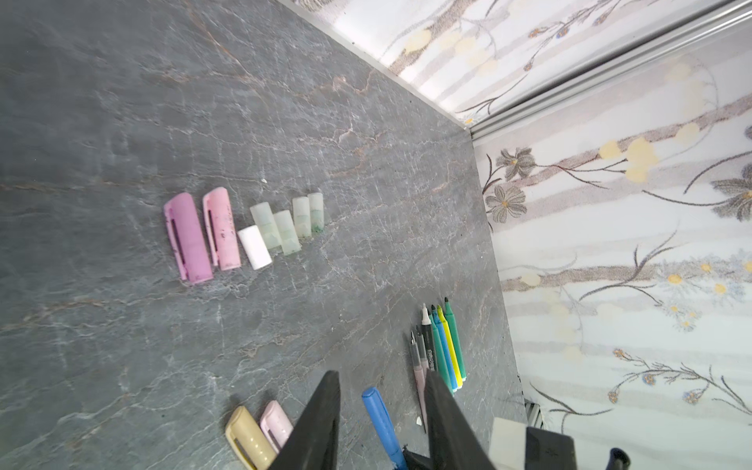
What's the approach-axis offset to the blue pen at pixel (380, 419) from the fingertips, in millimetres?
64 mm.
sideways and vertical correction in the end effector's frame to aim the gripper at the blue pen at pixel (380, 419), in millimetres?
Left by 2 mm, down by 132 mm.
